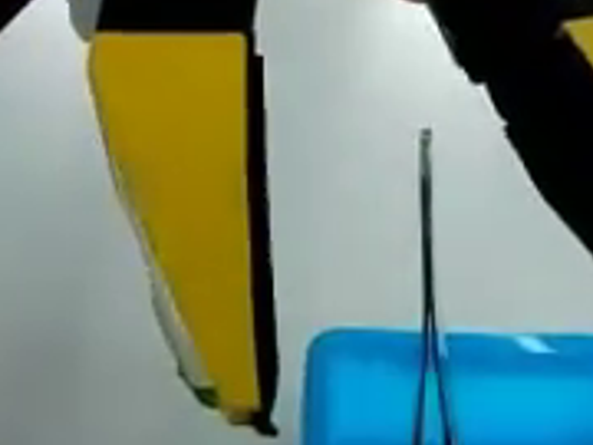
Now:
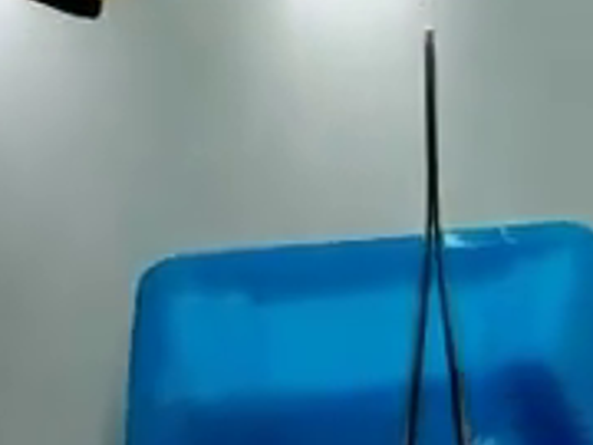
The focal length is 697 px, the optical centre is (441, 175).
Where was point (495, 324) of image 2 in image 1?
[580, 415]
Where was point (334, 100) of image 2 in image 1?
[448, 153]
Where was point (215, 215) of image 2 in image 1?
[337, 260]
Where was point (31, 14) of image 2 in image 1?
hidden
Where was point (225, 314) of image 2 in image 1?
[366, 384]
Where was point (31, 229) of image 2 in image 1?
hidden
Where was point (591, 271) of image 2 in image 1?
out of view
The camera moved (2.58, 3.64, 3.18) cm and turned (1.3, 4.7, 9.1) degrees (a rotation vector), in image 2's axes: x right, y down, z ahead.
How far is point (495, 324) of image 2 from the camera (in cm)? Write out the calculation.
Same point in image 1: (580, 415)
Lens distortion: too large to triangulate
Estimated depth ≈ 19.5 cm
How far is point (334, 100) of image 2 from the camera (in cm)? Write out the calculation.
Same point in image 1: (448, 153)
Lens distortion: small
With the camera's turn undone = (448, 153) rotated by (-1.3, -4.7, -9.1) degrees = (389, 172)
Shift in y = 172 - 100 = 72 px
Pixels from centre = 172 - 175 = -3 px
Depth = (focal length · move down - pixels from centre · move ahead) / shift = (697 · 3.64 - (-3) · 3.18) / 72 = (2537.08 - (-9.54)) / 72 = 2546.62 / 72 = 35.4 cm
